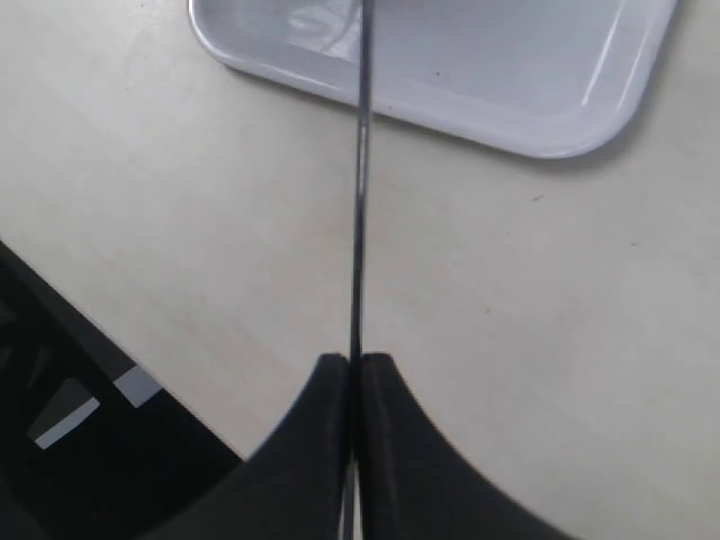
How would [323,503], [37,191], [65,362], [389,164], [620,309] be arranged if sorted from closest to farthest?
[323,503] < [620,309] < [389,164] < [37,191] < [65,362]

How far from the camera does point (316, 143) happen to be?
23.7 cm

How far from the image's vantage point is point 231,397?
234 mm

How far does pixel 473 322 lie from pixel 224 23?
0.169m

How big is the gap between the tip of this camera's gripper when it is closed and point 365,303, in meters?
0.107

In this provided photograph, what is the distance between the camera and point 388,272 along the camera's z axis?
226 millimetres

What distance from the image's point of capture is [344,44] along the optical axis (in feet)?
0.780

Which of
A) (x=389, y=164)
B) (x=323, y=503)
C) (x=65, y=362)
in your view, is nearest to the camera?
(x=323, y=503)

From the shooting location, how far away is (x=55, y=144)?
0.862ft

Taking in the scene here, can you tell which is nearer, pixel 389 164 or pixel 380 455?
pixel 380 455

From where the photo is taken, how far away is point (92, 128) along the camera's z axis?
0.259 m

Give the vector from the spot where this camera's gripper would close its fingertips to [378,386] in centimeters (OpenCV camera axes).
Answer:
(0.4, -0.7, -2.1)

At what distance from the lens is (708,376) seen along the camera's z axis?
200mm

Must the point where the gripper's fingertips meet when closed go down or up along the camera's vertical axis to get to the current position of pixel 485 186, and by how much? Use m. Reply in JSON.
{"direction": "up", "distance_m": 0.056}

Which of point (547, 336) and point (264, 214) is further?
point (264, 214)

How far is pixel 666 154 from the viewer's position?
0.209 meters

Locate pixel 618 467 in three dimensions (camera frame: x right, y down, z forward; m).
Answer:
(0.094, 0.080, 0.203)

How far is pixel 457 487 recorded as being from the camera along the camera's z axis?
0.070 m

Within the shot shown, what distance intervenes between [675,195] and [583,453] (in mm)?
102

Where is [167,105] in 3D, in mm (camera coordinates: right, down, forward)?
(-87, -64, 253)

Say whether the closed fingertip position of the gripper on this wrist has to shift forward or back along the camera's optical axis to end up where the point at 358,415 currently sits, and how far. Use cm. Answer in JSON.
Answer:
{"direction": "back", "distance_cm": 1.9}

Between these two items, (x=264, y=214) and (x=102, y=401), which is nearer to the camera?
(x=264, y=214)

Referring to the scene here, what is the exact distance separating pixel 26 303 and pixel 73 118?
0.139m

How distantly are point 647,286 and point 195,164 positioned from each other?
0.191m

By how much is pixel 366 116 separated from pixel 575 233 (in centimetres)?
9.5

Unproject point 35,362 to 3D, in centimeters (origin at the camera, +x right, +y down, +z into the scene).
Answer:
(-21.1, 7.6, 36.5)
